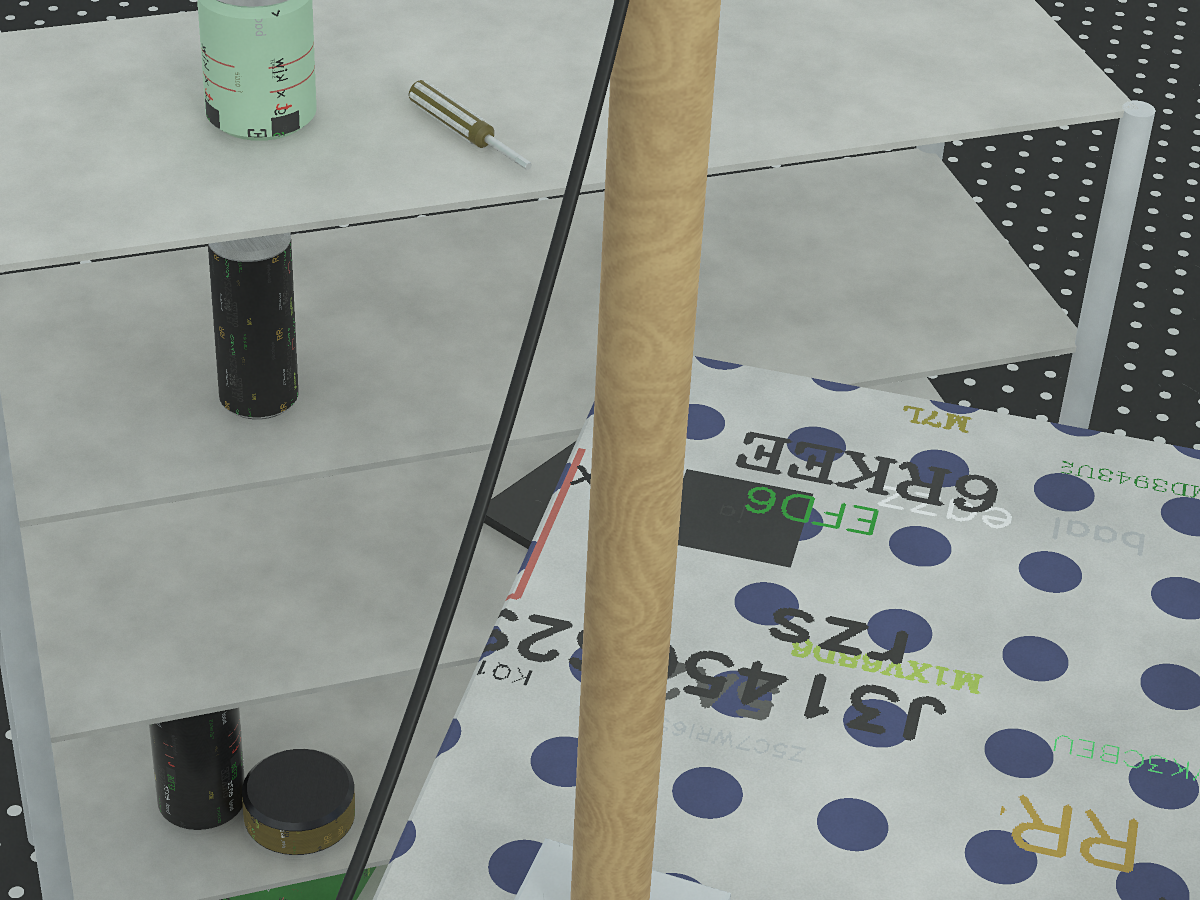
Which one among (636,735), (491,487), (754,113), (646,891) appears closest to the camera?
(491,487)

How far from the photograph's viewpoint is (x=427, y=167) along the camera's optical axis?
4.865ft

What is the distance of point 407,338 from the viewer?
1.67m

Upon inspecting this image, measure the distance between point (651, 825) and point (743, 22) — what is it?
96.4 centimetres

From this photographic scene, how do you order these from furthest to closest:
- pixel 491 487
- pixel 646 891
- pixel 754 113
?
pixel 754 113 → pixel 646 891 → pixel 491 487

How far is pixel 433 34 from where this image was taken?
1.62 m

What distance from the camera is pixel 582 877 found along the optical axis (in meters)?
0.80

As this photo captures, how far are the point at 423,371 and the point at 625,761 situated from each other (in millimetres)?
904

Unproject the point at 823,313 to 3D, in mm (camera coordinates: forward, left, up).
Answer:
(1712, -161, 98)

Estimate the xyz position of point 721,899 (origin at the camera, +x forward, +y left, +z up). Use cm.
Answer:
(83.7, -4.3, -15.8)

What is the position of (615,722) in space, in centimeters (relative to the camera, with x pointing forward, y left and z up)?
(74.6, -0.5, -8.5)

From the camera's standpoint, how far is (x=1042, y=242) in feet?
9.40

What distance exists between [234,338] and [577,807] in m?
0.82

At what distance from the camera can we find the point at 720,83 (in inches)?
62.21

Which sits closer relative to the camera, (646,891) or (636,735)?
(636,735)

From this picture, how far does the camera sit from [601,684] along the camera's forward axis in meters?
0.74

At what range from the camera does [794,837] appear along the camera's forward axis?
88.2 cm

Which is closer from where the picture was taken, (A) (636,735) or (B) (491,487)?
(B) (491,487)

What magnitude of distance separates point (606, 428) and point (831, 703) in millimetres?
294

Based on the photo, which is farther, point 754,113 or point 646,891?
point 754,113

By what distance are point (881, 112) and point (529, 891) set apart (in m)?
0.84

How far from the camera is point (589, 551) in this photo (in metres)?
0.71
